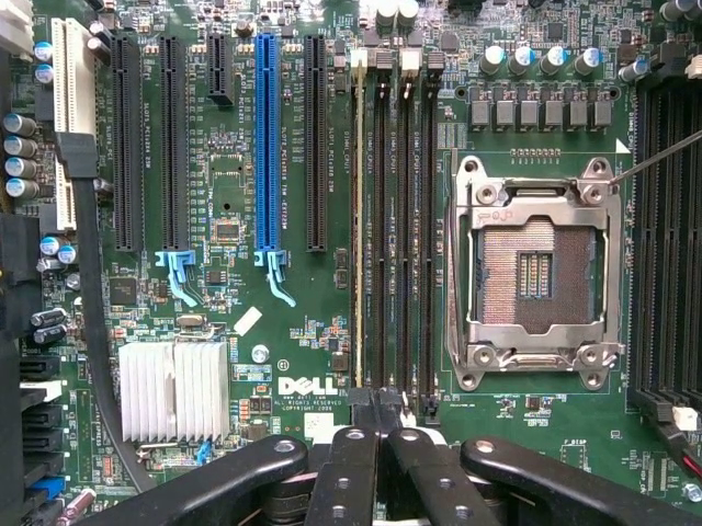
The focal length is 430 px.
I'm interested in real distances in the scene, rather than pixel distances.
The segment joining point [597, 236] and point [63, 83] has a length of 23.7 centimetres.
The distance separating point [337, 44] and point [44, 278] is roughly 16.9 centimetres.
Looking through the camera, point [597, 236] is about 19.1 centimetres away.
Measured from the camera, point [507, 89] is 19.0 centimetres away.
The distance separating point [188, 180] and point [634, 302] is roughly 20.8 centimetres.
